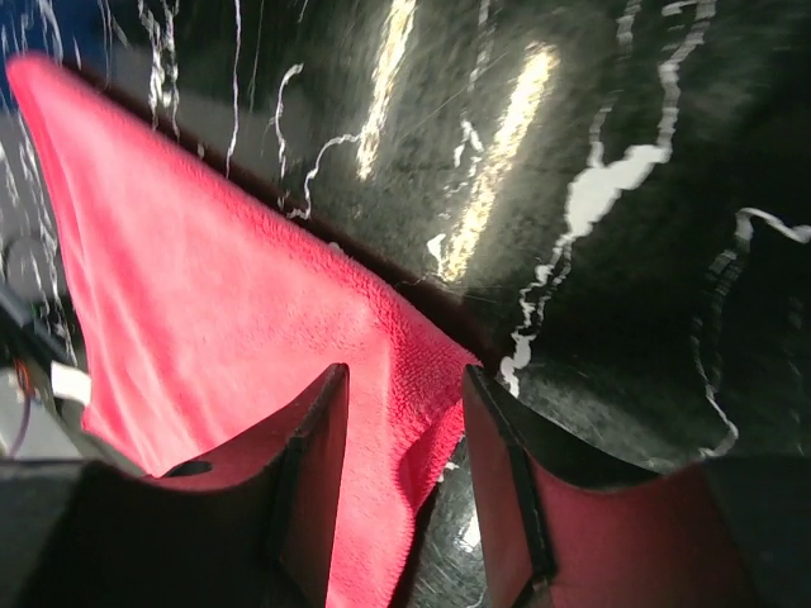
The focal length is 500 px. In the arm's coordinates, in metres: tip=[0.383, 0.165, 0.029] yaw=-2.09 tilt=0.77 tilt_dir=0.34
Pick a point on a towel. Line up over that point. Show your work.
Towel: pixel (216, 307)
Spot straight below the gripper: (428, 357)
Error right in the image ≈ -0.125 m
Error up in the image ≈ -0.014 m, after correcting for the viewing angle (in raw pixels, the point is above the landing spot)
Image right, in the arm's axes = (cos(yaw), sin(yaw)) = (cos(-2.09), sin(-2.09)) = (-0.496, -0.868)
Image up, in the arm's axes = (-sin(yaw), cos(yaw)) = (0.868, -0.496)
Move = error right × image right + error up × image up = -0.125 × (-0.496, -0.868) + (-0.014) × (0.868, -0.496) = (0.050, 0.115) m
Target = tip + move = (0.383, 0.165) + (0.050, 0.115) = (0.433, 0.280) m
Length of the move = √(0.050² + 0.115²) = 0.125 m
Lined up before moving (within 0.02 m)? 0.125 ≥ 0.02, so no
